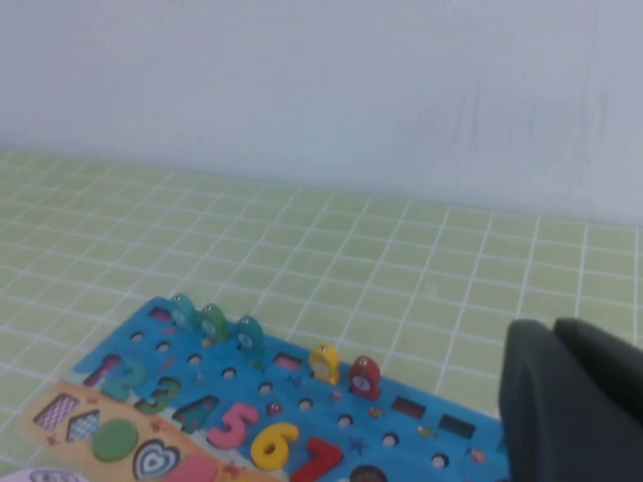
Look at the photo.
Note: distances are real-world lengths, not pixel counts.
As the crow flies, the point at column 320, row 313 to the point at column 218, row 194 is 27.5 centimeters.
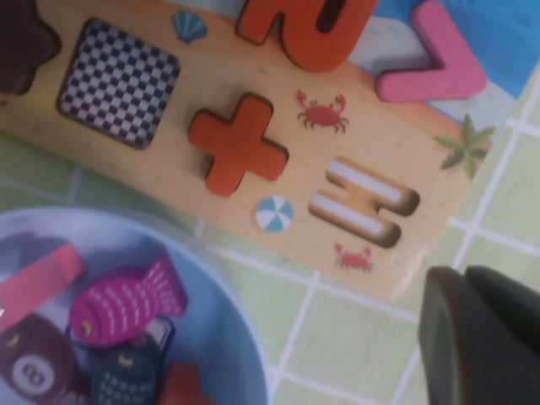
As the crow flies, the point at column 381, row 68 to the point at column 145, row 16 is 8.6 centimeters.
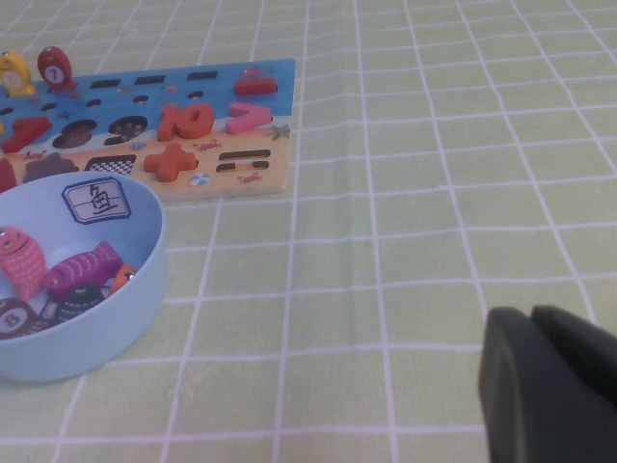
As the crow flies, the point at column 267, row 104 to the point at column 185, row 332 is 22.1 centimeters.
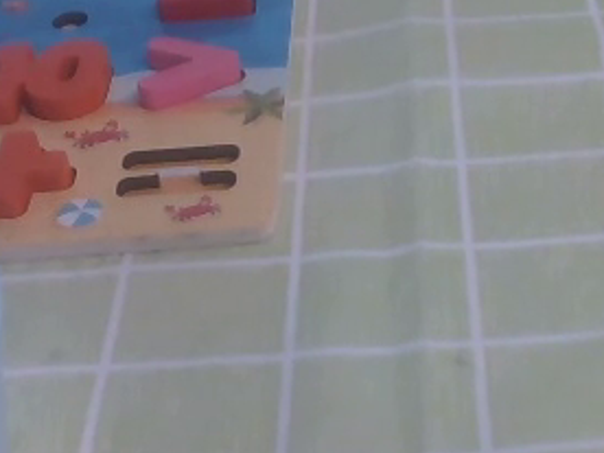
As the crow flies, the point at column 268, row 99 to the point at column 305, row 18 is 5.5 centimeters.
